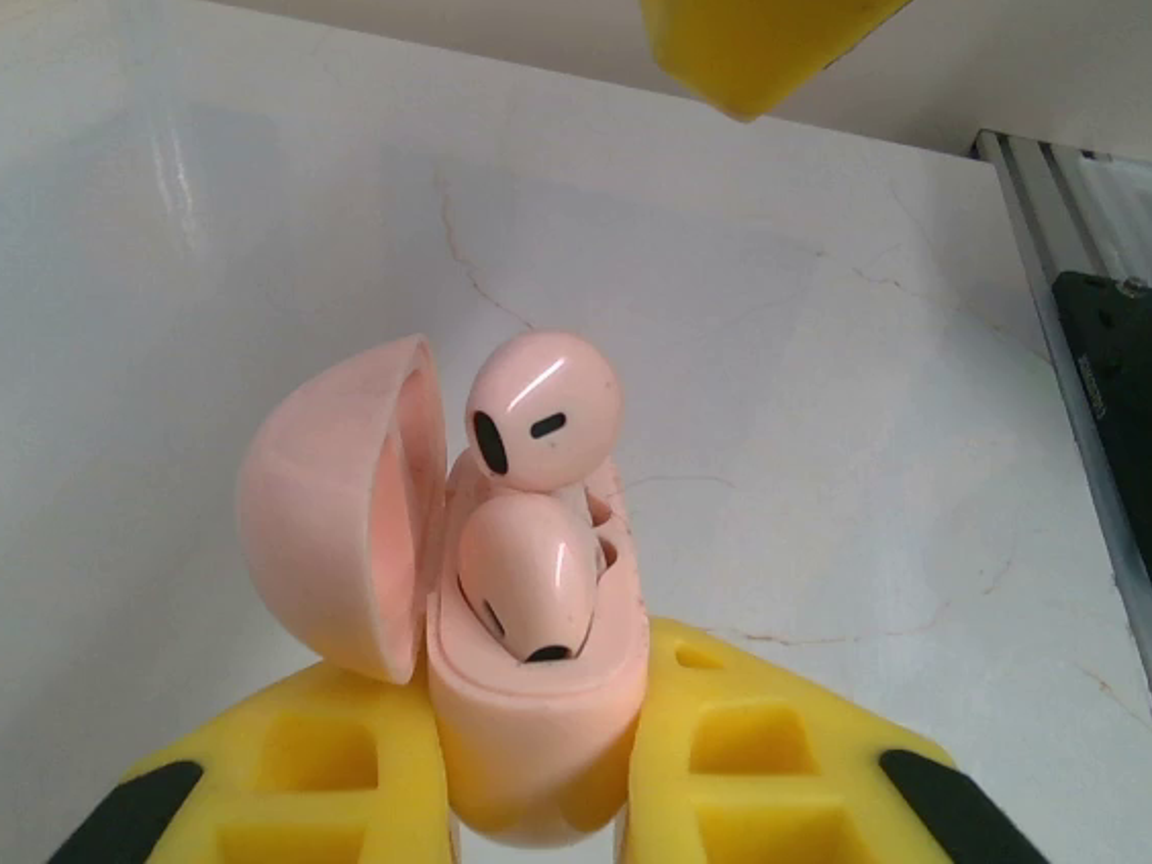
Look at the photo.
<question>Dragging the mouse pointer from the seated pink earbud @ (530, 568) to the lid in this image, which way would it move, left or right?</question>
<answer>left</answer>
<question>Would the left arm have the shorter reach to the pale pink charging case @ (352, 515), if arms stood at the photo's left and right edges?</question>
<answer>yes</answer>
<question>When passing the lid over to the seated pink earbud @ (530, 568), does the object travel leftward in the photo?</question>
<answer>no</answer>
